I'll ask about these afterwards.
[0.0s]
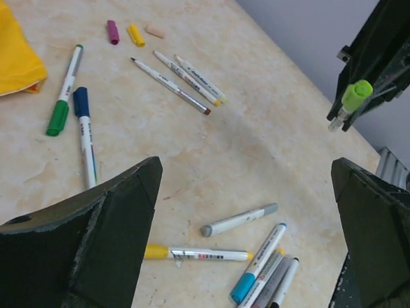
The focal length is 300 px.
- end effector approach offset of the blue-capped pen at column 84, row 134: 10.3 centimeters.
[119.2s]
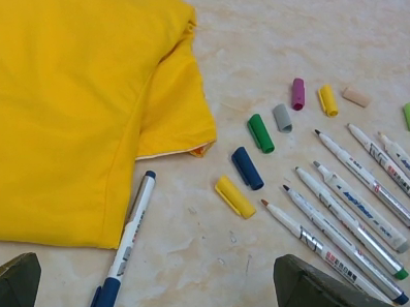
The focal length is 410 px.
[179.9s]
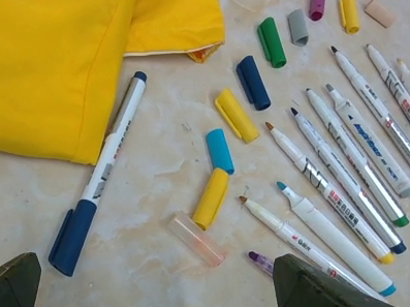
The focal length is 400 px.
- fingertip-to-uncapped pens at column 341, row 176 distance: 21.0 centimeters.
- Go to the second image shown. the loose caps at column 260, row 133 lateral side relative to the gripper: Right.
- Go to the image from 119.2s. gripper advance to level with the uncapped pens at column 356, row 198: 16.7 centimeters.
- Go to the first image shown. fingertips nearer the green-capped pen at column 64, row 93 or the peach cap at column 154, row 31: The green-capped pen.
